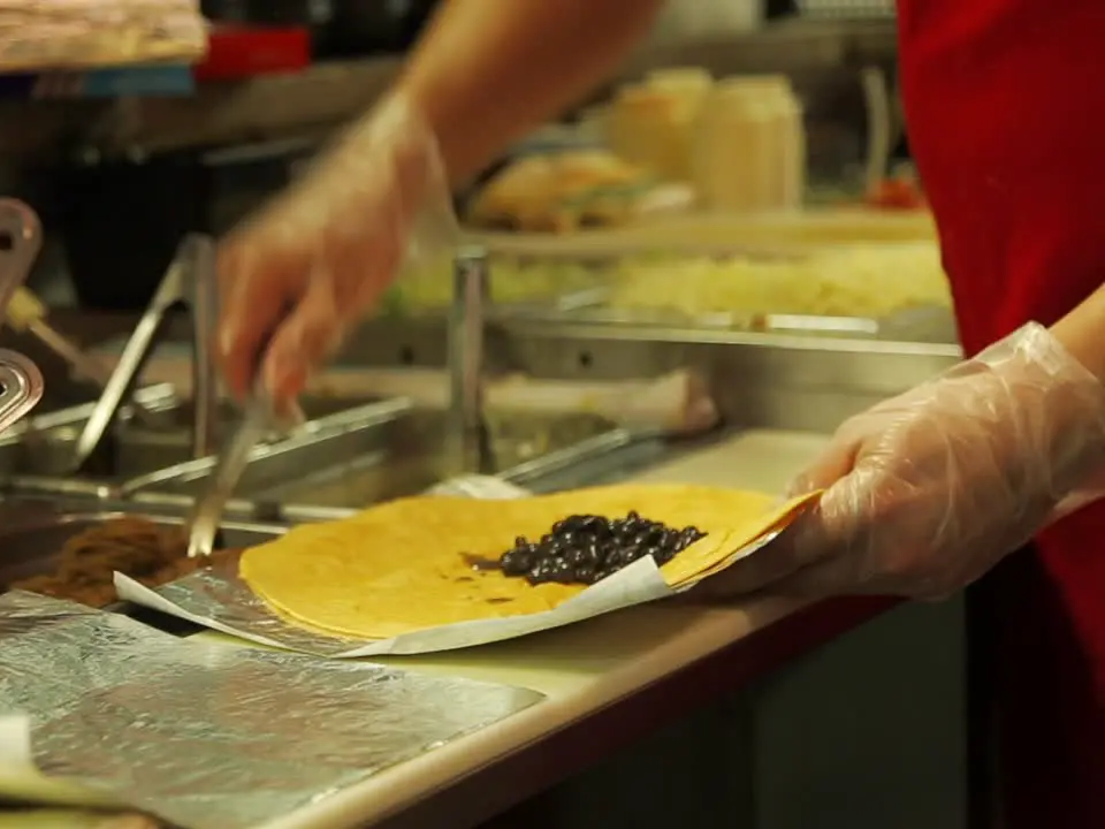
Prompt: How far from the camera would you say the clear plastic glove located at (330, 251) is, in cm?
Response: 181.8 cm.

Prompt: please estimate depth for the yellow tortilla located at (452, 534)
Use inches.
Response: 67.2 in.

